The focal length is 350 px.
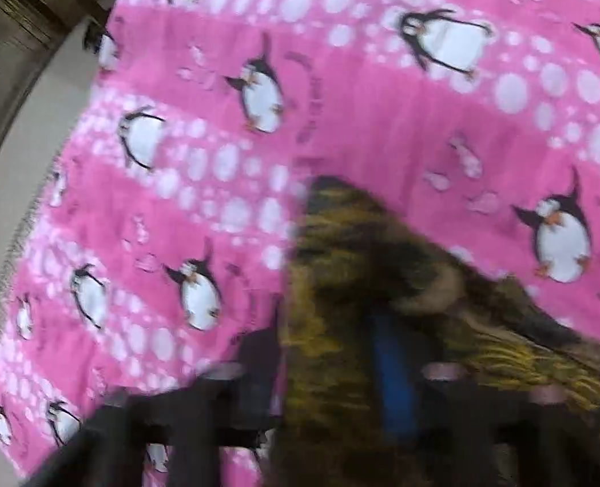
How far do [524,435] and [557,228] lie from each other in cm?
13.4

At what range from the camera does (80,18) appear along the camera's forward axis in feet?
3.93

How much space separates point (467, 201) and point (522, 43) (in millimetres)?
105

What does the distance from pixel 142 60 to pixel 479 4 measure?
0.28 m

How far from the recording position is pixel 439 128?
17.2cm

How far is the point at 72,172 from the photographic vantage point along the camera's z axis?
288mm

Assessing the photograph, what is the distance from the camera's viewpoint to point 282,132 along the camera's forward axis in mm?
215

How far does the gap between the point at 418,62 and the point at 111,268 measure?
0.28 meters

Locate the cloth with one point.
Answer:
[543, 367]

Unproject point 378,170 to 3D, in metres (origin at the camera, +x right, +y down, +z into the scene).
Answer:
(0.045, -0.042, 0.196)

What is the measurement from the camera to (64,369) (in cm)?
27.0

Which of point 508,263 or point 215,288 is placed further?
point 215,288

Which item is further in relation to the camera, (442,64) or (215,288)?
(215,288)

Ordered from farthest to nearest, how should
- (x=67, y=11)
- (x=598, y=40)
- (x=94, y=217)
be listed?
(x=67, y=11)
(x=94, y=217)
(x=598, y=40)

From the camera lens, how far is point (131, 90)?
270 mm

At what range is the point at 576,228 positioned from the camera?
14.5 cm

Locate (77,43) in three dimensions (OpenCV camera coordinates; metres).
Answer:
(-1.023, -0.854, 1.141)

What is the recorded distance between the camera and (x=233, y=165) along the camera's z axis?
239 millimetres
